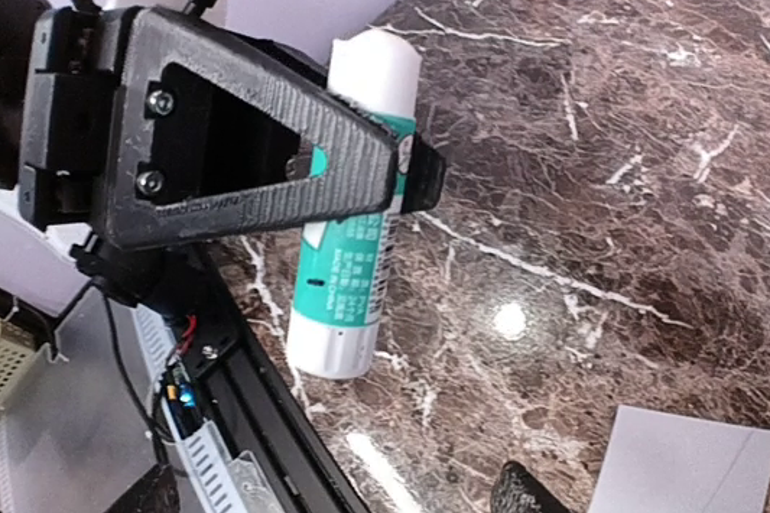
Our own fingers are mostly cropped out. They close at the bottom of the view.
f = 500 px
The side of the gripper that the envelope located at <679, 499> is on is the right.
You point straight at the glue stick located at <344, 260> after moving 0.2 cm to the right and 3.3 cm up.
In image space, the end effector points at the envelope located at <679, 499> after moving down.
